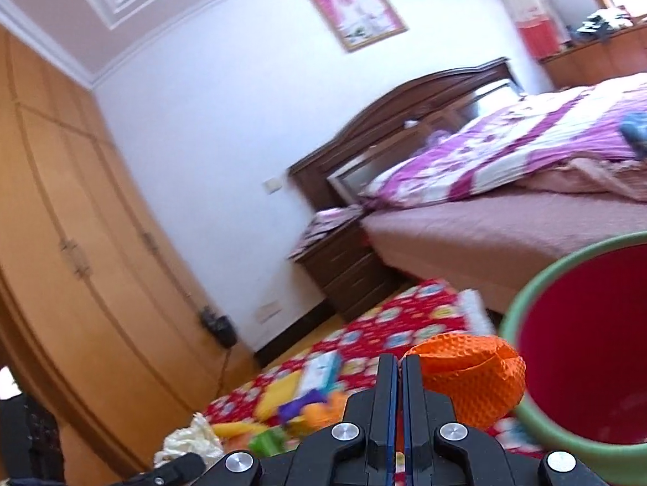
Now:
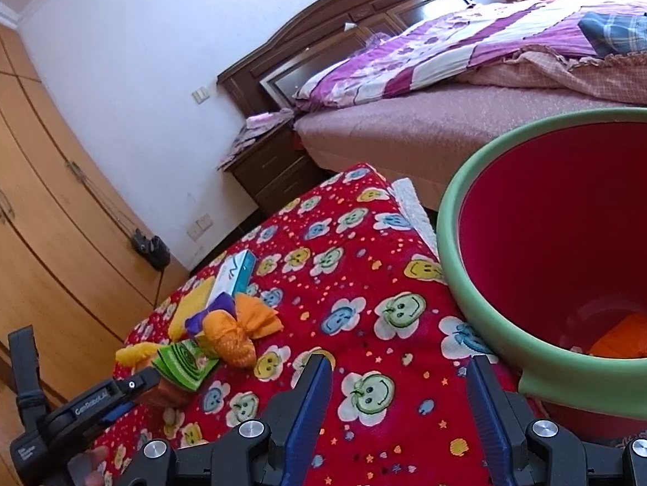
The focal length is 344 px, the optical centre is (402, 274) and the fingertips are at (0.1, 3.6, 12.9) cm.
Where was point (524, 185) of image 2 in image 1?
[572, 304]
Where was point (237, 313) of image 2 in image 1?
[332, 407]
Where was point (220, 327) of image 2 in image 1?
[319, 417]
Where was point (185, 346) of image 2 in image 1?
[279, 430]
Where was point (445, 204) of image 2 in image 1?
[509, 321]
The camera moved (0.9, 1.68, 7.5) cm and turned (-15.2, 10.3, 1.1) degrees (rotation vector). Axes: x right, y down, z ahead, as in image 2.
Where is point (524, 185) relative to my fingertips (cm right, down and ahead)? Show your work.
Same point in image 1: (572, 304)
Lens distortion: too large to triangulate
Depth by eye ≈ 27.9 cm
Right of the camera ≈ 10.7 cm
Down from the camera ≈ -7.7 cm
From the fingertips = (right, down, depth) − fingertips = (10.7, -7.7, 27.9) − (0.1, 3.6, 12.9) = (10.6, -11.3, 15.0) cm
Between the fingers? no
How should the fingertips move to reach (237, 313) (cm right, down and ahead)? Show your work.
Same point in image 1: (332, 407)
Lens distortion: too large to triangulate
Depth by eye ≈ 27.5 cm
Right of the camera ≈ -14.4 cm
Down from the camera ≈ 3.5 cm
From the fingertips = (right, down, depth) − fingertips = (-14.4, 3.5, 27.5) − (0.1, 3.6, 12.9) = (-14.5, -0.1, 14.6) cm
Between the fingers? no
